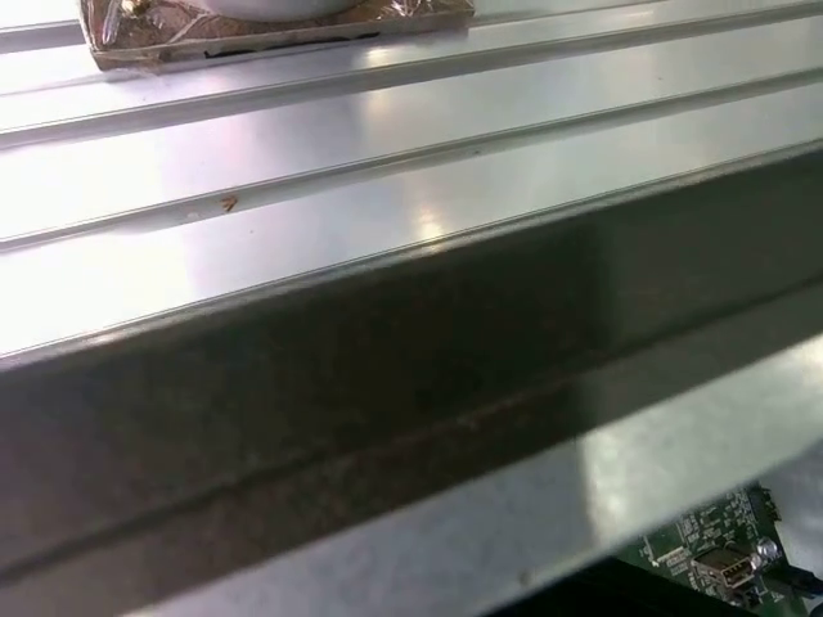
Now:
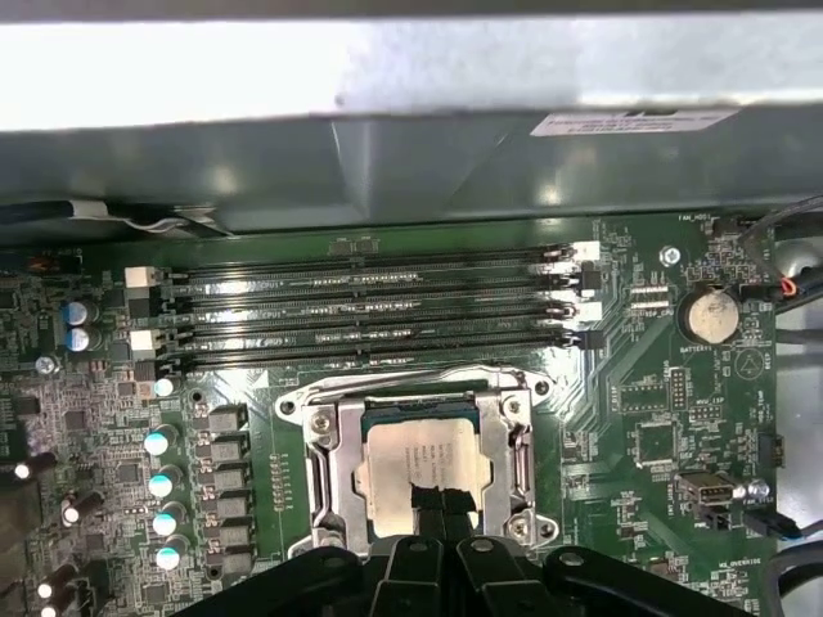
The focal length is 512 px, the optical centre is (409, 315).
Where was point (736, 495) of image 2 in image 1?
[754, 566]
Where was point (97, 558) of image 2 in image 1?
out of view
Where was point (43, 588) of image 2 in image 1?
out of view
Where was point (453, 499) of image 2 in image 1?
out of view
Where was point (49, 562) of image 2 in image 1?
out of view
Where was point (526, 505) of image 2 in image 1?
out of view
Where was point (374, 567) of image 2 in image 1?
on the gripper
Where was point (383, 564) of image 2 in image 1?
on the gripper
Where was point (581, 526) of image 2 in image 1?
out of view
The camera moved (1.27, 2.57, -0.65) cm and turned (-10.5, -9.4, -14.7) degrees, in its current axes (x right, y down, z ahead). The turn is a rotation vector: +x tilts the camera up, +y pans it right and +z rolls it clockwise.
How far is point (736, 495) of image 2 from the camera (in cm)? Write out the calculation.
In image 1: (754, 566)
Lens distortion: small
With the camera's turn undone = (754, 566) rotated by (10.5, 9.4, 14.7) degrees = (782, 570)
Shift in y = 570 - 495 = 75 px
Pixels from centre = 570 - 315 = 255 px
Depth = (focal length · move down - pixels from centre · move ahead) / shift = (512 · 2.57 - 255 · (-0.65)) / 75 = (1315.84 - (-165.75)) / 75 = 1481.59 / 75 = 19.8 cm
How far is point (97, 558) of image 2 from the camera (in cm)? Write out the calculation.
In image 1: out of view, so can't triangulate
Depth by eye ≈ 18.6 cm
